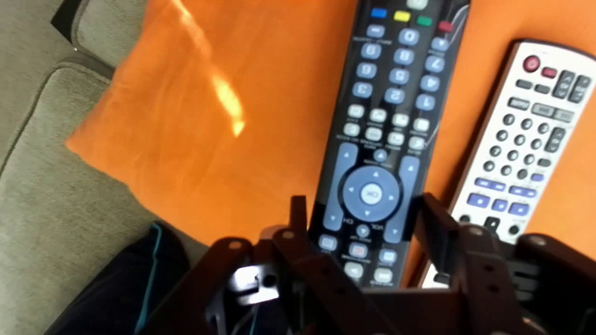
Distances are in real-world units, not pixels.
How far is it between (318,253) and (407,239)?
65 millimetres

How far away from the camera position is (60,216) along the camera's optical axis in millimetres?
447

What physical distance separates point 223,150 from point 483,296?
0.541 feet

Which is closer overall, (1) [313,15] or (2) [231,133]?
(1) [313,15]

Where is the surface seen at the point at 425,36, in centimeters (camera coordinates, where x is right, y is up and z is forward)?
(5.2, 5.6, 14.2)

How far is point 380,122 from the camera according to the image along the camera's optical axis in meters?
0.15

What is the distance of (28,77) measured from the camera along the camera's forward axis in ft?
1.41

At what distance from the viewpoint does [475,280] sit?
0.298 feet

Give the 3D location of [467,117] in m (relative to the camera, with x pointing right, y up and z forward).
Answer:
(0.094, 0.029, 0.192)

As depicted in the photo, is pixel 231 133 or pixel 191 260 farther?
pixel 191 260

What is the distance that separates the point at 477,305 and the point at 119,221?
46.6 cm

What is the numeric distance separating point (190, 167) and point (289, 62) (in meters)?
0.10

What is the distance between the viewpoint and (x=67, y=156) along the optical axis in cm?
42.7

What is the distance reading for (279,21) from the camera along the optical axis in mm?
183

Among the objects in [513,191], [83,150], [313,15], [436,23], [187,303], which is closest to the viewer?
[187,303]

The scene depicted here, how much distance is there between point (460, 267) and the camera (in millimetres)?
100

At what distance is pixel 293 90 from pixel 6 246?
1.632 feet

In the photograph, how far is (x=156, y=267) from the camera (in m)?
0.40

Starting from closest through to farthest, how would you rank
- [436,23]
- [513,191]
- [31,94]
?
[436,23]
[513,191]
[31,94]

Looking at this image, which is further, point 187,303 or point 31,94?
point 31,94

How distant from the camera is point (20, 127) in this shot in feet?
1.40

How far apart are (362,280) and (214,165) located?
11.7 cm

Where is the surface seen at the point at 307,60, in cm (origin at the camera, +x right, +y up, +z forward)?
(0.4, 5.9, 18.6)
